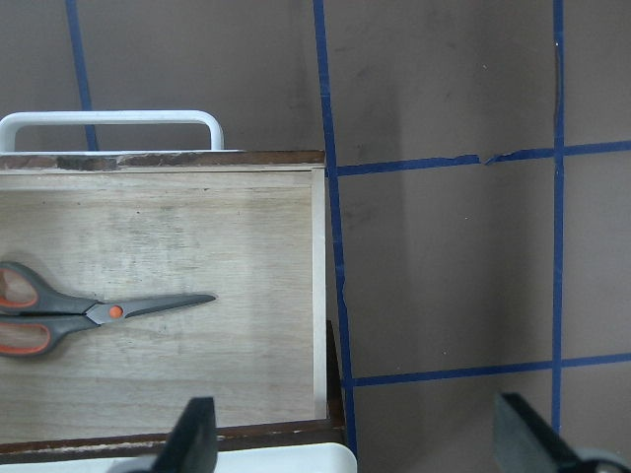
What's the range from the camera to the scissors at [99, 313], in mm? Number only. 365
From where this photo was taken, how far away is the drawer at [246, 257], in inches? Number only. 14.5
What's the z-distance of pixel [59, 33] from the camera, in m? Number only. 0.447
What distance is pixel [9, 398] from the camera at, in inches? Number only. 14.9
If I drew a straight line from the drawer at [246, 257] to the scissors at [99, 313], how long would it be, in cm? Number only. 12.6
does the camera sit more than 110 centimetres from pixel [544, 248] no
